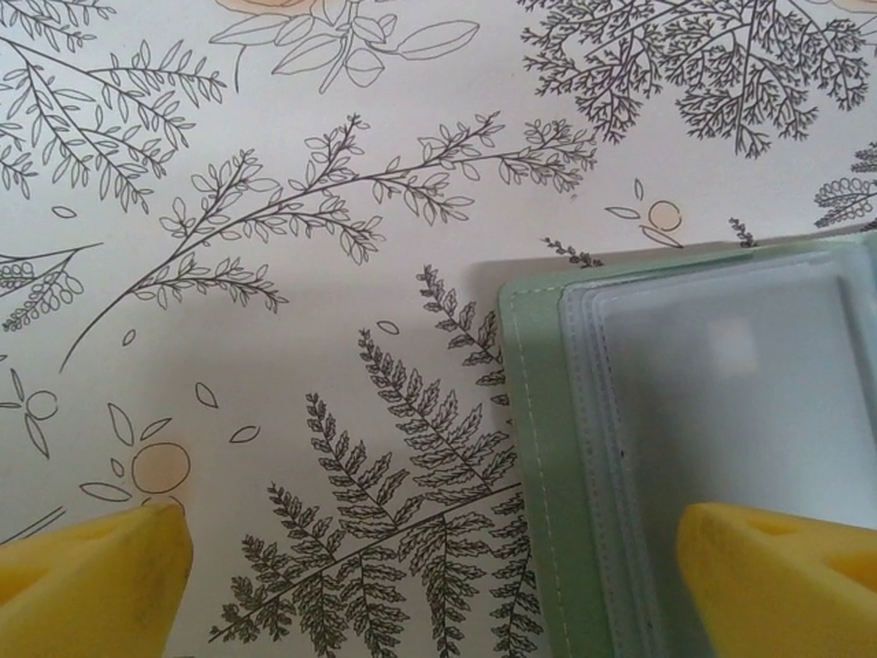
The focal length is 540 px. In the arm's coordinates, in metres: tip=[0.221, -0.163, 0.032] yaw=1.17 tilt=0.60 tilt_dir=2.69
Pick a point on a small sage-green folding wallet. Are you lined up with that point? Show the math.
Small sage-green folding wallet: pixel (674, 384)
Spot straight below the gripper: (449, 504)
Offset right in the picture ≈ 0.048 m
Offset up in the picture ≈ 0.025 m
Picture right, in the arm's axes = (cos(yaw), sin(yaw)) = (cos(1.17), sin(1.17)) = (0.390, 0.921)
Picture up, in the arm's axes = (-sin(yaw), cos(yaw)) = (-0.921, 0.390)
Move = offset right × picture right + offset up × picture up = 0.048 × (0.390, 0.921) + 0.025 × (-0.921, 0.390) = (-0.004, 0.054) m
Goal = tip + move = (0.221, -0.163) + (-0.004, 0.054) = (0.217, -0.109) m
Length of the move = √((-0.004)² + 0.054²) = 0.054 m
Lined up (within 0.02 m)? 0.054 ≥ 0.02, so no
